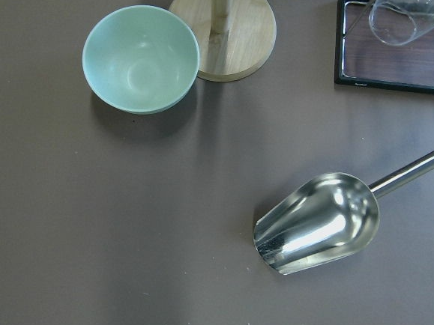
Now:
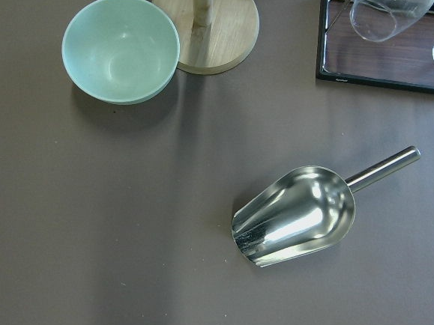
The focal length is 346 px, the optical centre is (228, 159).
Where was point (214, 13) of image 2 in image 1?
[232, 20]
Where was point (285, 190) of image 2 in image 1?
[306, 197]
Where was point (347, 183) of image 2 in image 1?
[370, 189]
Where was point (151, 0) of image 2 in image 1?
[168, 8]
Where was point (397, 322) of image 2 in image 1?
out of view
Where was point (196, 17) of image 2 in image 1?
[213, 25]
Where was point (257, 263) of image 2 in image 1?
[280, 271]
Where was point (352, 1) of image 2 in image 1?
[372, 4]
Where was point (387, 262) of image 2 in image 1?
[411, 268]
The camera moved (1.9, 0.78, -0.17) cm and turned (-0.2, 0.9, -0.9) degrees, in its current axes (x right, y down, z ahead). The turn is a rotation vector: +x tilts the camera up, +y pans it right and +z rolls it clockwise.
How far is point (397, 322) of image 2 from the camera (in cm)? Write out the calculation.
Match in image 1: out of view, so can't triangulate
Depth by eye ≈ 42.9 cm
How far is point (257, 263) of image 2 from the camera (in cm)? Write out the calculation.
Match in image 1: (280, 271)
Lens distortion: small
Corrected for the turn = (280, 271) rotated by (0.2, -0.9, 0.9) degrees = (273, 270)
Disparity in x = 273 − 257 = 16 px
Pixels from centre = 273 − 228 = 45 px
Depth = (focal length × move right − pixels from centre × move ahead) / disparity = (346 × 1.9 − 45 × (-0.17)) / 16 = (657.4 − (-7.65)) / 16 = 665.05 / 16 = 41.6 cm
